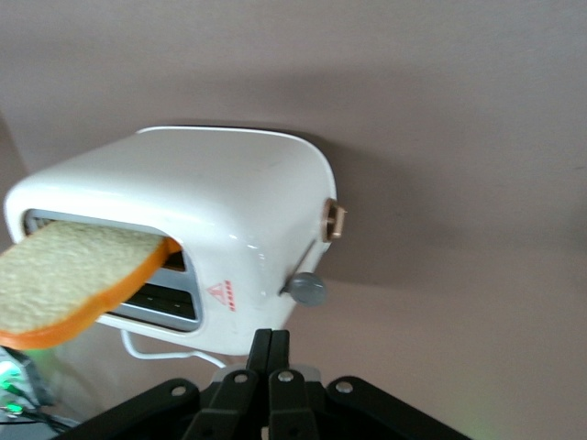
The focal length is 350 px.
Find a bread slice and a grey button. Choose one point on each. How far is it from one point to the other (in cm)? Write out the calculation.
Bread slice: at (73, 285), depth ≈ 21.7 cm
Grey button: at (306, 289), depth ≈ 22.5 cm
Gap in the image plane ≈ 14.4 cm
Depth gap = 22.5 - 21.7 = 0.8 cm
Distance = sqrt(gap in the image plane^2 + depth gap^2) = sqrt(14.4^2 + 0.8^2) = 14.4 cm
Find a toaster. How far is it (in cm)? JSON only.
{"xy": [211, 206], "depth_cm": 20.8}
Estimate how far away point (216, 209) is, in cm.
20.7
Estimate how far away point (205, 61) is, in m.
0.323
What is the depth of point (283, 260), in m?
0.230
